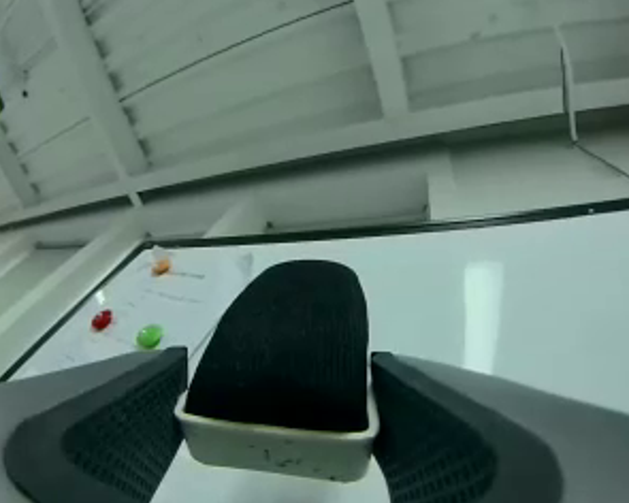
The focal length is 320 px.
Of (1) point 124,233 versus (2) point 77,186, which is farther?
(2) point 77,186

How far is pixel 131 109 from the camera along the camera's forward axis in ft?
5.830

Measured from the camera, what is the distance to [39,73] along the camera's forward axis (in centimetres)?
175.4

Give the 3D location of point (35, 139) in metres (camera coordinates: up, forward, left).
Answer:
(0.948, 2.222, 2.582)

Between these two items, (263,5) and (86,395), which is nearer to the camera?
(86,395)

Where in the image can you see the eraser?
(282,363)

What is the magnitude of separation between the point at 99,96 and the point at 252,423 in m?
2.272

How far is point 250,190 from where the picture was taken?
5.145 ft

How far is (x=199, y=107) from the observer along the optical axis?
1.647m

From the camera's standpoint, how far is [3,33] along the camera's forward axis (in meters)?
1.574

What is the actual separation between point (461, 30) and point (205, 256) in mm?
1377

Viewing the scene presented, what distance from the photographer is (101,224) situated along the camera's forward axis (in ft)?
6.736

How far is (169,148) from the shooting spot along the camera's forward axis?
1.880m

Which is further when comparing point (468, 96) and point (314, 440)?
point (468, 96)

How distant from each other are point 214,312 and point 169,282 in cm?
11.7

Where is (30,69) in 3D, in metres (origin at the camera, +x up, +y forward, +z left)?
(1.390, 1.745, 2.281)

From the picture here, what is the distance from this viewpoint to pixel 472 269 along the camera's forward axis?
28.7 cm

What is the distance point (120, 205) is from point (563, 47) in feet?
8.797
